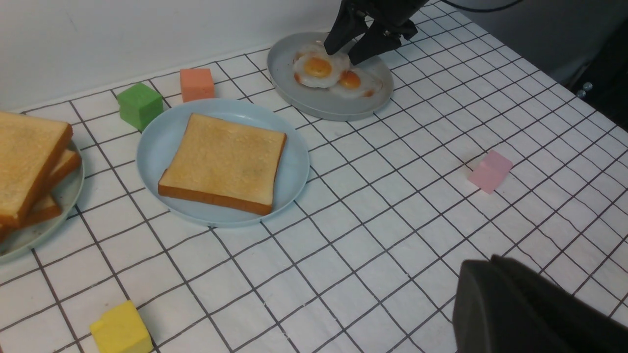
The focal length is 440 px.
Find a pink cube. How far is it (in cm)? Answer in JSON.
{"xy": [487, 177], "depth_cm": 55.9}
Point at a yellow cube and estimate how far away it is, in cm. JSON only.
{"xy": [120, 335], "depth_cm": 34.2}
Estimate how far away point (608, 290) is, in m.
0.509
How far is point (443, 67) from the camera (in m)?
0.742
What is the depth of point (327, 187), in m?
0.524
